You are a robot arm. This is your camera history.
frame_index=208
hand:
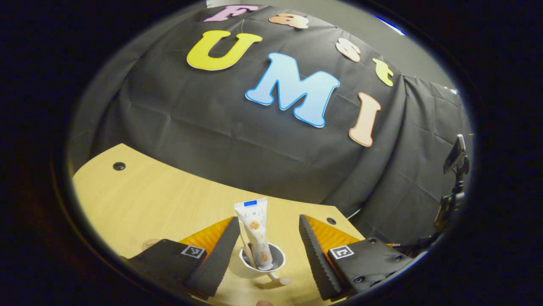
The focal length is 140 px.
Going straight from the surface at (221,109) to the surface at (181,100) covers 0.232 m.
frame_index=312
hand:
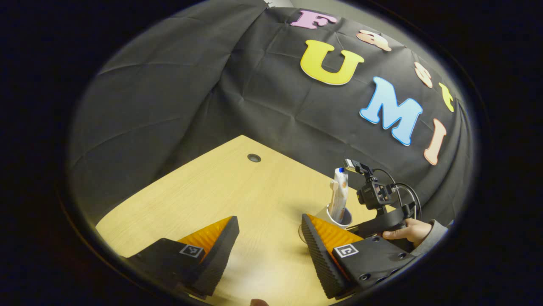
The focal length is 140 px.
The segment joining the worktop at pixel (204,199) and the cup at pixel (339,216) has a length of 0.332 m.
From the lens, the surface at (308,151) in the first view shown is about 0.687 m away.
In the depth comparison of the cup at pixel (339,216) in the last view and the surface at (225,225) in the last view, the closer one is the surface at (225,225) in the last view.
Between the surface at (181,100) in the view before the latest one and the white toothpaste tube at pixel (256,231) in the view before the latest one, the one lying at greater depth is the surface at (181,100) in the view before the latest one.
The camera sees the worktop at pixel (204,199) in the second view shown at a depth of 0.290 m.
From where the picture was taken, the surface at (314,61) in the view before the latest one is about 0.558 m away.
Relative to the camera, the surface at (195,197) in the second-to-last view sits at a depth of 0.387 m.
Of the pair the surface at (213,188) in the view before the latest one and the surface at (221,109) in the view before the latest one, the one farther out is the surface at (221,109) in the view before the latest one.
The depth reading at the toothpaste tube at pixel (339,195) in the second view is 0.268 m.
